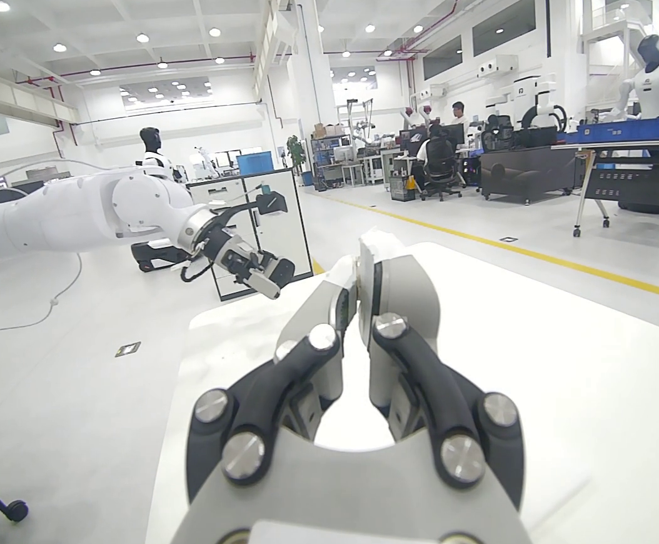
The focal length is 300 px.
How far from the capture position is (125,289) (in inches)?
121.50

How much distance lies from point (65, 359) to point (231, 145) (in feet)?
19.945

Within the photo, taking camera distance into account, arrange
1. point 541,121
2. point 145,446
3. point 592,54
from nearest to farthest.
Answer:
1. point 145,446
2. point 541,121
3. point 592,54

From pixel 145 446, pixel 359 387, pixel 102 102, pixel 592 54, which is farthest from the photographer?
pixel 102 102

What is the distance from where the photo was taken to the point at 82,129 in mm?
6352

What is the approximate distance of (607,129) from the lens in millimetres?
1998

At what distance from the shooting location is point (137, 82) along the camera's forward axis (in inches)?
247.78

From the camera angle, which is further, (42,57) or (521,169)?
(42,57)

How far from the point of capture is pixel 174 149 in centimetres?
669.5

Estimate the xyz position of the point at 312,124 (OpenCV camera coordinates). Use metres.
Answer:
(-0.284, -2.639, 5.158)

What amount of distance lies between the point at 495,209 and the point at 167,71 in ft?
24.202

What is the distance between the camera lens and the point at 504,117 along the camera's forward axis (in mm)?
4137

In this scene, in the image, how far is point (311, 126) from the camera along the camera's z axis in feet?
17.059

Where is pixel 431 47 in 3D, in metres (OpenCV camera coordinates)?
(2.407, -5.289, 6.458)

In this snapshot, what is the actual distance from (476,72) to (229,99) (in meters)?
5.537

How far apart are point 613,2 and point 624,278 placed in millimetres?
6068

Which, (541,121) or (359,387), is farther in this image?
(541,121)

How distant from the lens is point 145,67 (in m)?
6.234

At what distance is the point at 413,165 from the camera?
526.4 centimetres

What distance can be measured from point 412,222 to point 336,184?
3.765 meters

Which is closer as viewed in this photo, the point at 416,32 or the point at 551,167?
the point at 551,167

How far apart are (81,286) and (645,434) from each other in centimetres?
435.1

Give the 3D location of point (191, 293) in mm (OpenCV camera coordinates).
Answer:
(-1297, 206, 2845)
